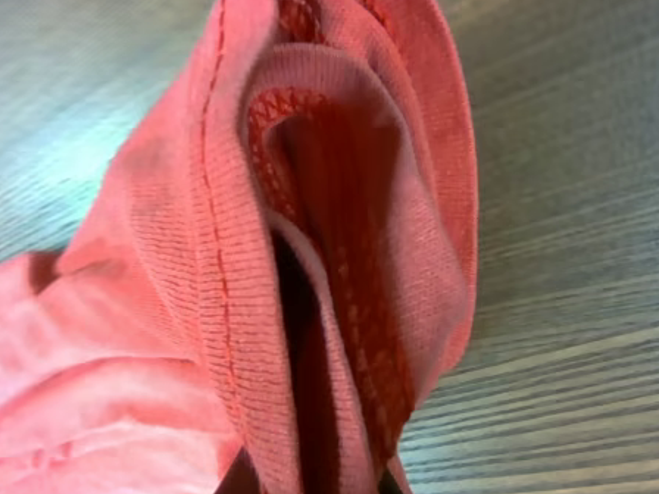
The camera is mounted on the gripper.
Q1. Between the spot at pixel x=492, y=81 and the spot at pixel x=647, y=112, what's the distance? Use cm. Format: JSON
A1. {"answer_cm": 4.8}

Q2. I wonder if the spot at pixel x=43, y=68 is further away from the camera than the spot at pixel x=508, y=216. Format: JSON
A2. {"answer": true}

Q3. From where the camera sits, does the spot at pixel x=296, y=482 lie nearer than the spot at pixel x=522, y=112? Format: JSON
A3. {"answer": true}

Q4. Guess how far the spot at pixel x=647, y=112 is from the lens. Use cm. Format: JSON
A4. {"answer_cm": 15.0}

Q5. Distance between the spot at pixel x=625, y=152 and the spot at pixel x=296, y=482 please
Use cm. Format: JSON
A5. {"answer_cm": 14.7}

